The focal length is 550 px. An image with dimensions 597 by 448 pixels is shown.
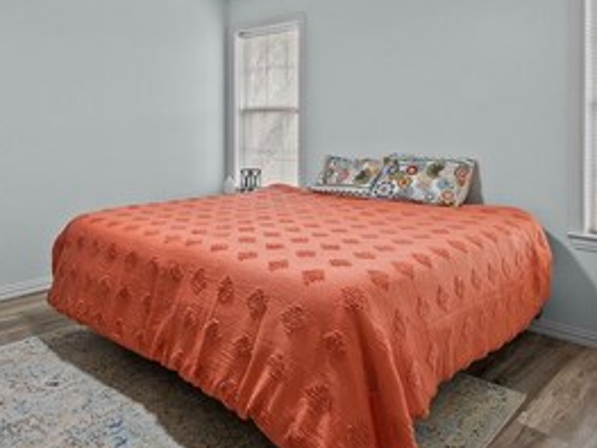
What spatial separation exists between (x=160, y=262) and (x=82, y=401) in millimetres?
699

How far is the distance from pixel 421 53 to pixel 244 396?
2.76 m

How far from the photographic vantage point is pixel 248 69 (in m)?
5.18

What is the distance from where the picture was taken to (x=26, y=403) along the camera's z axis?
2500 millimetres

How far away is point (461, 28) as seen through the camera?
3660mm

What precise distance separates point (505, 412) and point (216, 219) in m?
1.62

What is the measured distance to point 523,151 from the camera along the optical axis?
3569 millimetres

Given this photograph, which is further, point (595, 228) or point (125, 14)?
point (125, 14)

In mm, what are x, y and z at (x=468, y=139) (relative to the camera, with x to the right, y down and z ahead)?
(1110, -602, 3787)

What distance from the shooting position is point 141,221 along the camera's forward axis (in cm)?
297

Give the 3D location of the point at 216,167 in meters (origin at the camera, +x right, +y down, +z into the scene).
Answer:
(-0.85, -0.60, 5.37)

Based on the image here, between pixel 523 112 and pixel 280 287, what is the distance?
88.9 inches

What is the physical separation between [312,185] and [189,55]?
1.72m

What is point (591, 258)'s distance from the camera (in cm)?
343

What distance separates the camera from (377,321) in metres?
1.98

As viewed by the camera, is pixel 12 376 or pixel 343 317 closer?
pixel 343 317

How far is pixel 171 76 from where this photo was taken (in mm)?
4753

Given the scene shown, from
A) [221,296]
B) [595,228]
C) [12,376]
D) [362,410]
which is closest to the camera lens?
[362,410]

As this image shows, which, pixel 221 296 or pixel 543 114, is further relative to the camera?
pixel 543 114

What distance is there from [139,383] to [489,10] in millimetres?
3040

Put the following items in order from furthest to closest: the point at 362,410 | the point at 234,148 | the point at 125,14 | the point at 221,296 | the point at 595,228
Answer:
1. the point at 234,148
2. the point at 125,14
3. the point at 595,228
4. the point at 221,296
5. the point at 362,410

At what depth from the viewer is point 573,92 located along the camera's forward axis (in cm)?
330

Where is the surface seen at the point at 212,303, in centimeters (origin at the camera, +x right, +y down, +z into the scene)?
(-37, 30, 227)
